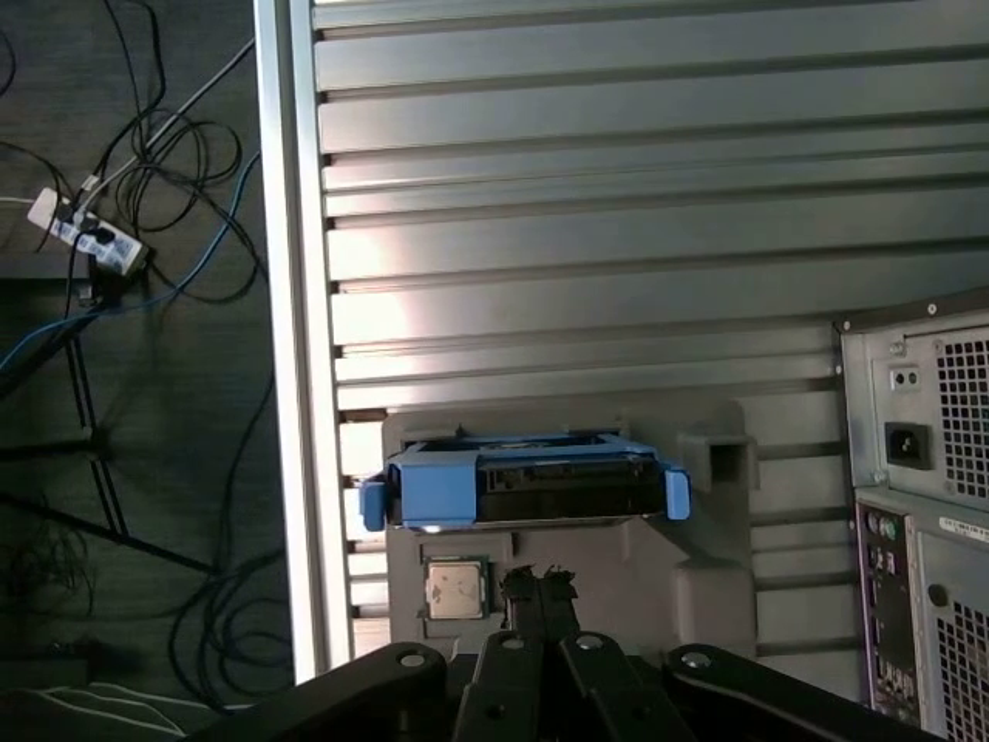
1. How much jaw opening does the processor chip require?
0.036 m
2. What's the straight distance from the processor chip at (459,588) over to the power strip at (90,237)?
1.186 m
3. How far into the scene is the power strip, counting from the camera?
1.171 m
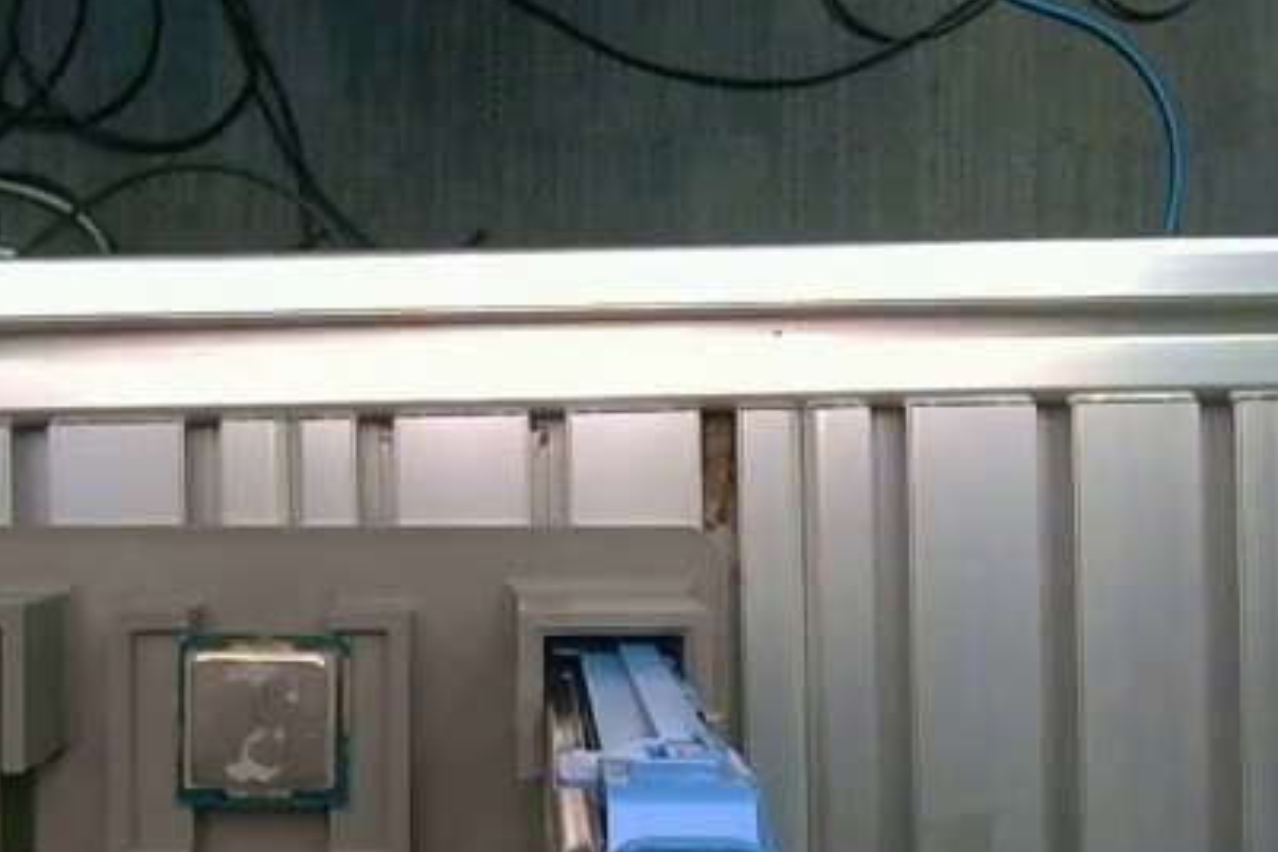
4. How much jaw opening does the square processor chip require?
0.036 m
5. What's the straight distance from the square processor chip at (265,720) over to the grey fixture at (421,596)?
0.043 m
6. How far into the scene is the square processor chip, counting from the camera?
0.268 m
